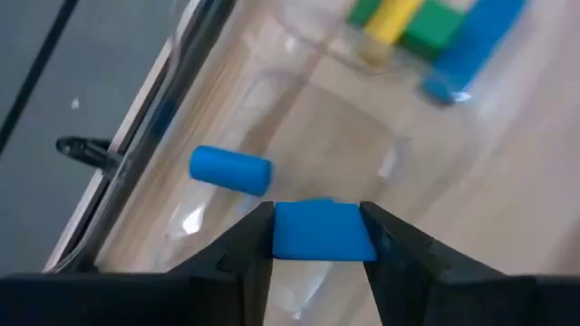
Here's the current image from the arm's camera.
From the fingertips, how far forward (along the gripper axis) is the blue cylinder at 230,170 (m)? About 0.123 m
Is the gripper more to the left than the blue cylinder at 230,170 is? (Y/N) N
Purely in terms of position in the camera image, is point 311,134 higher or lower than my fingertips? Higher
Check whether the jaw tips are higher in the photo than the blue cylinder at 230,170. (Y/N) N
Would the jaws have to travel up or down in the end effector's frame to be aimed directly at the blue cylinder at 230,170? Down
